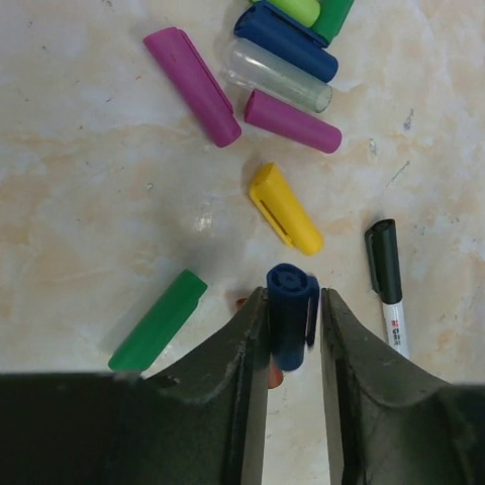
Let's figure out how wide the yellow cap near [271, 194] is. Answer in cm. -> From the image, the width of the yellow cap near [271, 194] is estimated at 1.4 centimetres.
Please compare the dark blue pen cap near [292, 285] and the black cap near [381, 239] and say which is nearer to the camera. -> In the depth comparison of the dark blue pen cap near [292, 285] and the black cap near [381, 239], the closer one is the dark blue pen cap.
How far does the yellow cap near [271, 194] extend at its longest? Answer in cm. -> The overall length of the yellow cap near [271, 194] works out to 4.1 centimetres.
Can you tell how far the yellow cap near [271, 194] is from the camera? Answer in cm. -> The z-distance from the camera to the yellow cap near [271, 194] is 16.5 centimetres.
